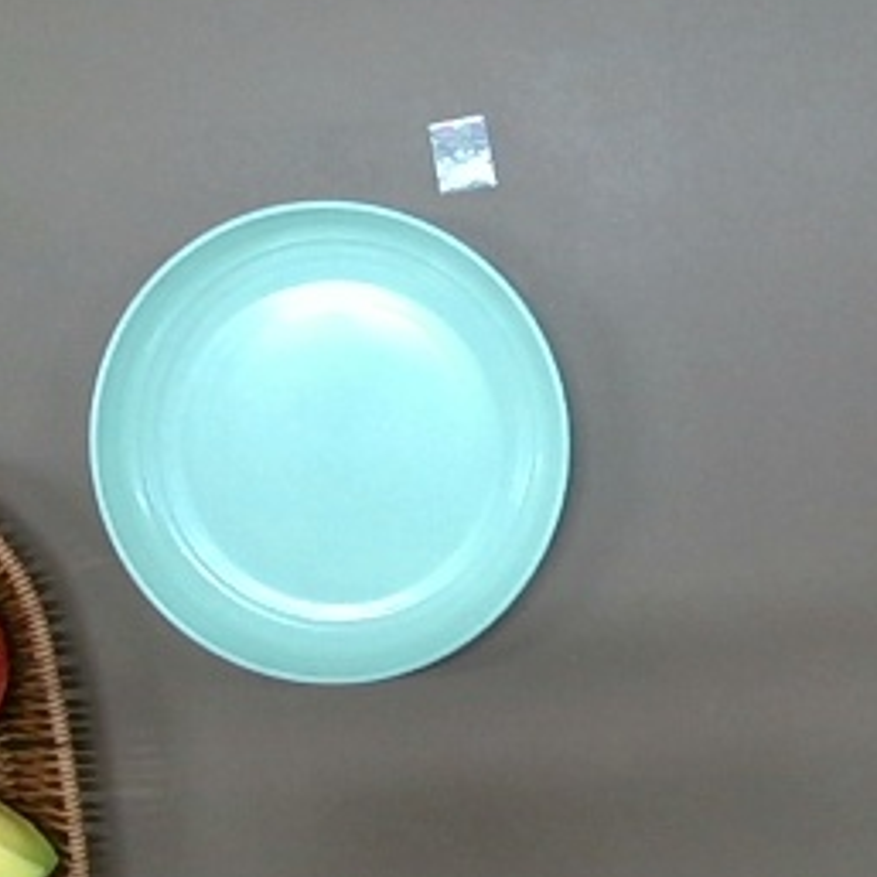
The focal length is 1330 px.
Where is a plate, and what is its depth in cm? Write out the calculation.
Location: (329, 445)
Endpoints: (90, 443), (571, 443)
Apparent size = 571 − 90 = 481 px
Actual size ≈ 19.9 cm
Depth = focal length × actual size / apparent size = 1330 × 19.9 / 481 = 55.0 cm
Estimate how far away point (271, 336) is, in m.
0.558
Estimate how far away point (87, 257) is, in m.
0.567
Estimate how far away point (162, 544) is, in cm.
55.5
